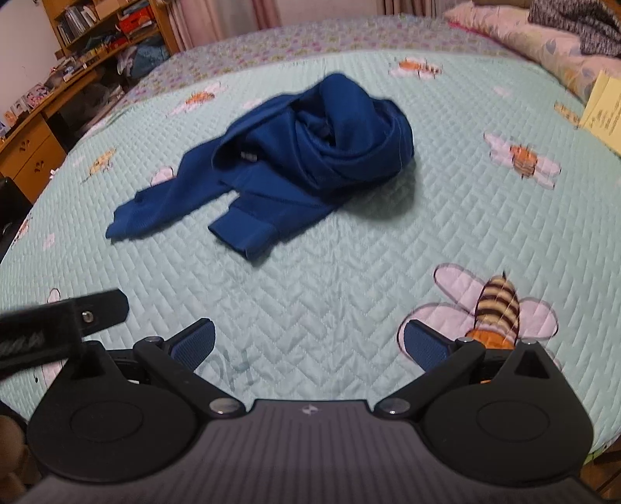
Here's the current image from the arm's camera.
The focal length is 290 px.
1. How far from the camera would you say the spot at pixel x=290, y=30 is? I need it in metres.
1.072 m.
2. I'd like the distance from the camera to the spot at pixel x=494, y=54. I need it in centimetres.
66.5 cm.
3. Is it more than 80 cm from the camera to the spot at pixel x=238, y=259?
No.
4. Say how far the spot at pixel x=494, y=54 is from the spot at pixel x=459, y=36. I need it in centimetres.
23.2 cm.
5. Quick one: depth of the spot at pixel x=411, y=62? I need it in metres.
0.611 m.
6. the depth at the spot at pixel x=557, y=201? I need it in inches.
11.4 in.
